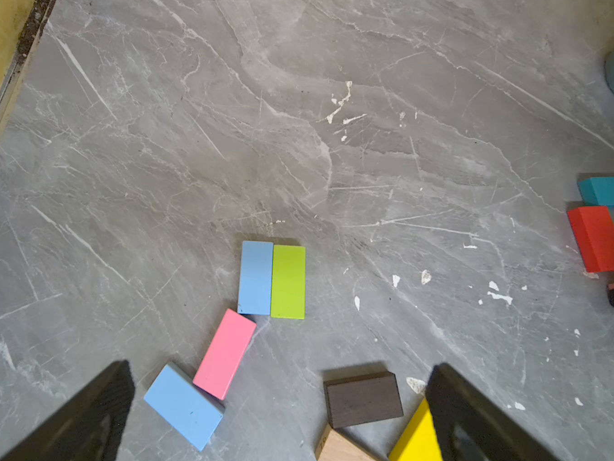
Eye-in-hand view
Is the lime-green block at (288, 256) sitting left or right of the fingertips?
right
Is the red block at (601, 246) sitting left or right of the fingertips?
right
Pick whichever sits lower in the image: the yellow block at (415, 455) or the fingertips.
the yellow block at (415, 455)
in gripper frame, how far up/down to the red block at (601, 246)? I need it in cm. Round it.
down by 8
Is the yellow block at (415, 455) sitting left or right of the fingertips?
right
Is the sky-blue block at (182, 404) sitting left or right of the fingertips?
left
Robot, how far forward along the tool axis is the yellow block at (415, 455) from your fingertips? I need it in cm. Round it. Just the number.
7
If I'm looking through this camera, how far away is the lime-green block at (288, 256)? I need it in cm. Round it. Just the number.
28
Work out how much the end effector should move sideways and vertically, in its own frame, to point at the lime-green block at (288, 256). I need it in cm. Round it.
right by 1, down by 8
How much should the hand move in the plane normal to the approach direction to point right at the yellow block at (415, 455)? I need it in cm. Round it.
right by 11, down by 18
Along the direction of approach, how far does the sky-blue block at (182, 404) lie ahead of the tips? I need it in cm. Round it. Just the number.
9
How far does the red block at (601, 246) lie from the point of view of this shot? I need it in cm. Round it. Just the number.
30
